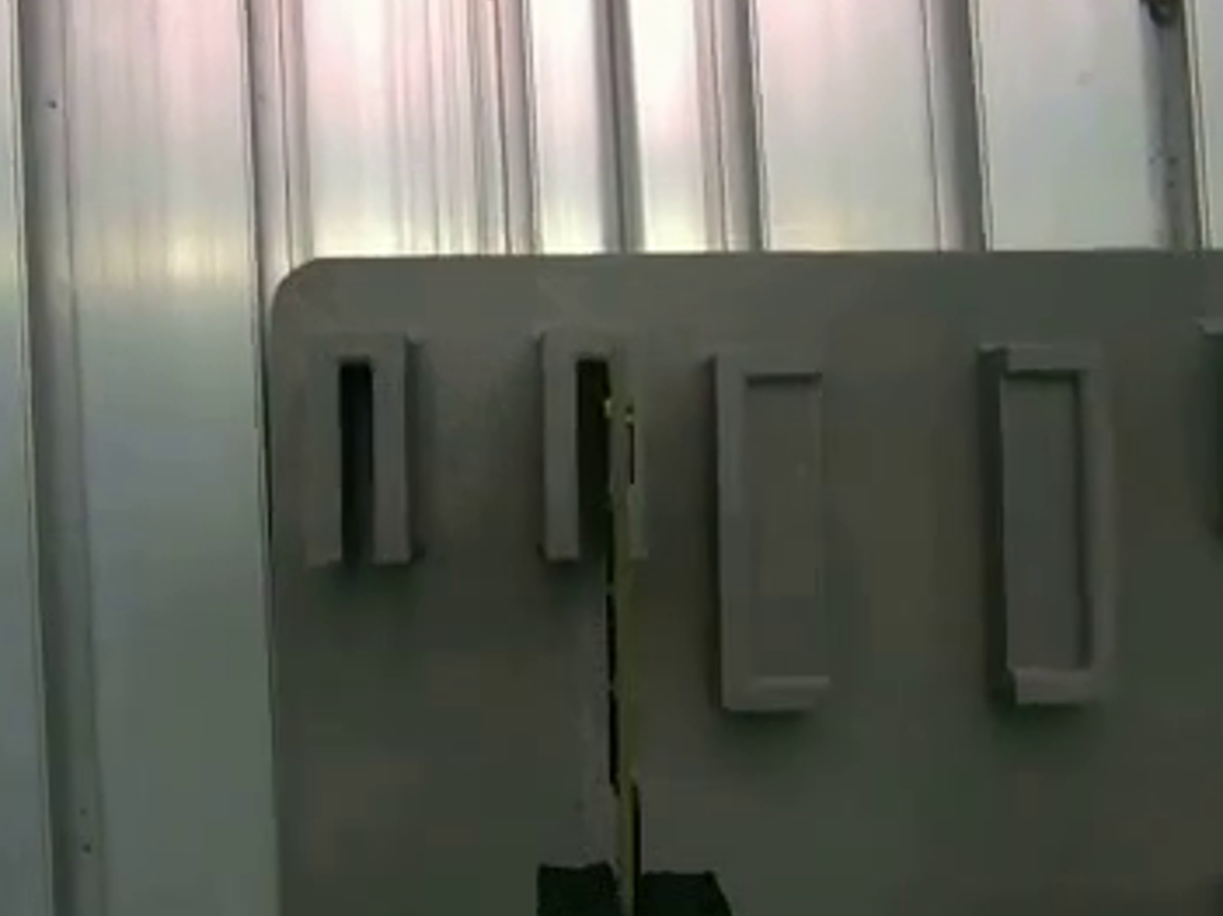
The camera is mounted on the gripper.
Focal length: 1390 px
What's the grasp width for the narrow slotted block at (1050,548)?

about 0.019 metres

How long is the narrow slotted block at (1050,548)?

about 0.058 metres

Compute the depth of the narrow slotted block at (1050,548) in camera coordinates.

about 0.225 metres

